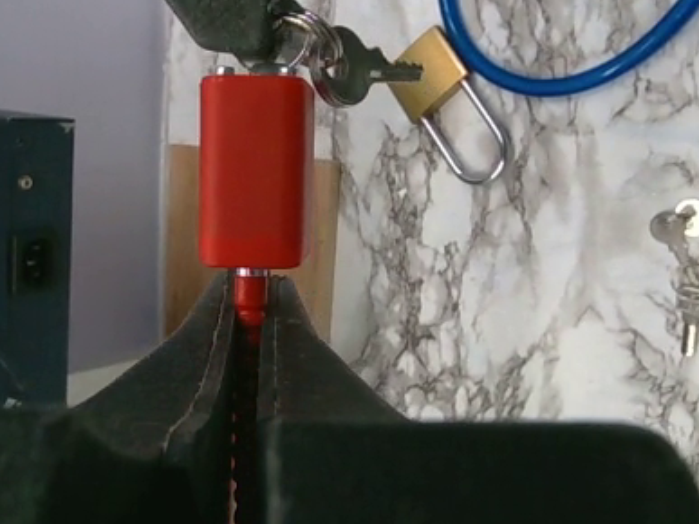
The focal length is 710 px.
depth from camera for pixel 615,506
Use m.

0.033 metres

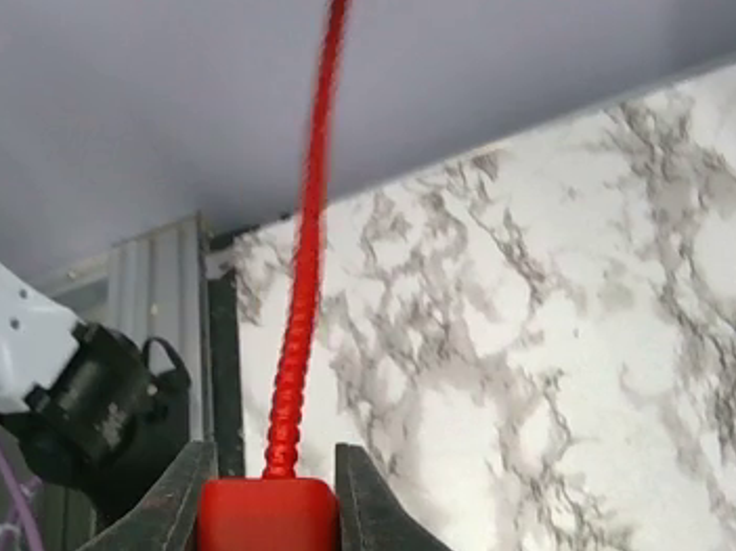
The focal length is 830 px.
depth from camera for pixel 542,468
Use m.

0.492 metres

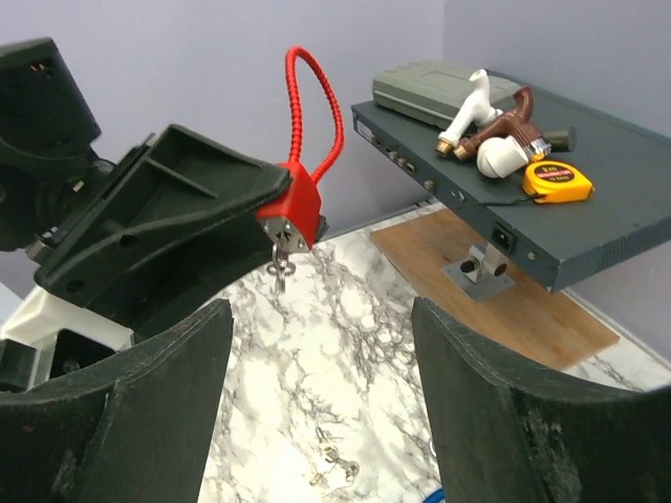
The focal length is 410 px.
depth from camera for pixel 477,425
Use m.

0.080 metres

